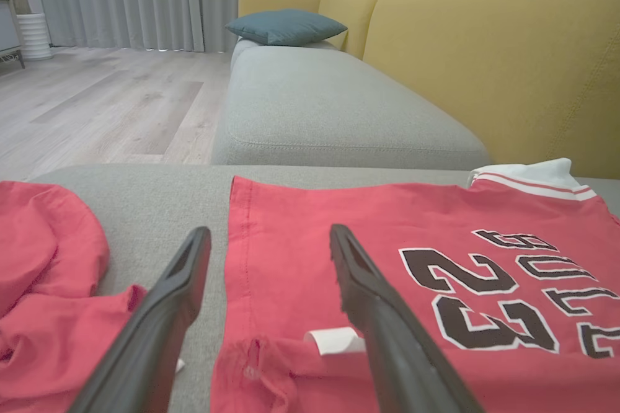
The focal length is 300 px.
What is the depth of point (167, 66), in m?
2.627
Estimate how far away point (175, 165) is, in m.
0.418
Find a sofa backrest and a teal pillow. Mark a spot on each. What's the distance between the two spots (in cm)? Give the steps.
Sofa backrest: pixel (529, 48), depth ≈ 55.9 cm
Teal pillow: pixel (289, 26), depth ≈ 146.8 cm
Offset across the image ≈ 70.7 cm
Depth offset = 146.8 - 55.9 = 90.9 cm
Straight-line distance = √(offset across the image² + depth offset²) = √(70.7² + 90.9²) = 115.2 cm
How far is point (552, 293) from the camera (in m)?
0.216
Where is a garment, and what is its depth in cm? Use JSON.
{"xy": [526, 276], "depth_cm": 22.8}
